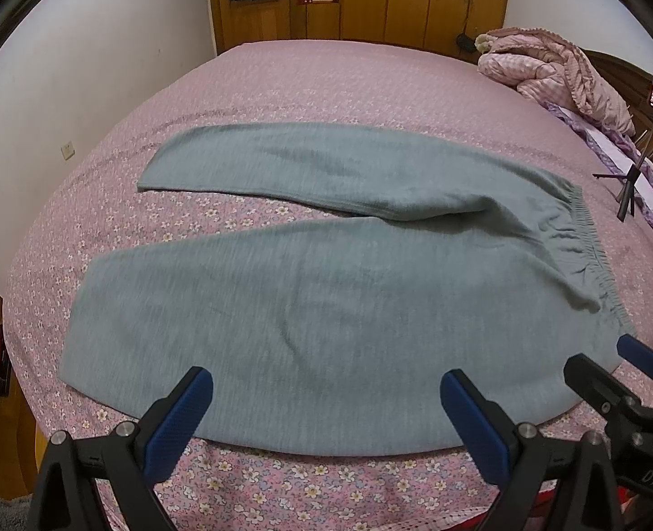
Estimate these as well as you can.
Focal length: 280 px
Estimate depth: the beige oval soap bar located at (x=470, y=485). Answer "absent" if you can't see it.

absent

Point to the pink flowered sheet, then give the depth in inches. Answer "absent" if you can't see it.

(x=336, y=484), 5.4 inches

